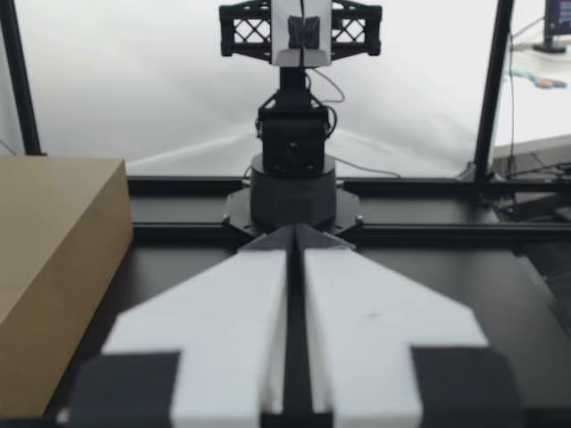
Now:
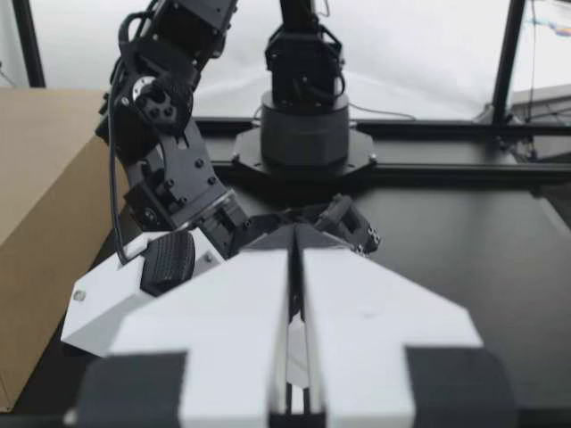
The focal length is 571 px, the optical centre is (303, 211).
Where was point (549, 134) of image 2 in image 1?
[529, 190]
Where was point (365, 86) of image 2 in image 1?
[351, 144]
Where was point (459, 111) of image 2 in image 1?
[443, 168]
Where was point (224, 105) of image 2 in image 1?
[214, 164]
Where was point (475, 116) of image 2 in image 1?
[457, 173]
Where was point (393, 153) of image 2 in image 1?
[379, 212]
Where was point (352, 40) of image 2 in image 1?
[337, 100]
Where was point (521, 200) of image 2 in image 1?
[503, 258]
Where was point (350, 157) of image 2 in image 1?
[337, 218]
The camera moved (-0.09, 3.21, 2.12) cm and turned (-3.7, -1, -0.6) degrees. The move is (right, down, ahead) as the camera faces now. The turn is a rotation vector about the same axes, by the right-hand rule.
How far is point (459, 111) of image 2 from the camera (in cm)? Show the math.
Match in image 1: (443, 168)
Lens distortion: small
Corrected for the turn = (443, 168) rotated by (3.7, 1, 0.6) degrees = (455, 132)
Disparity in y = 132 - 111 = 21 px
Pixels from centre = 132 - 211 = -79 px
Depth = (focal length * move down - pixels from centre * move ahead) / disparity = (571 * 3.21 - (-79) * 2.12) / 21 = (1832.91 - (-167.48)) / 21 = 2000.39 / 21 = 95.3 cm
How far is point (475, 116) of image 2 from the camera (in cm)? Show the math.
Match in image 1: (457, 173)
Lens distortion: small
Corrected for the turn = (457, 173) rotated by (3.7, 1, 0.6) degrees = (469, 137)
Disparity in y = 137 - 116 = 21 px
Pixels from centre = 137 - 211 = -74 px
Depth = (focal length * move down - pixels from centre * move ahead) / disparity = (571 * 3.21 - (-74) * 2.12) / 21 = (1832.91 - (-156.88)) / 21 = 1989.79 / 21 = 94.8 cm
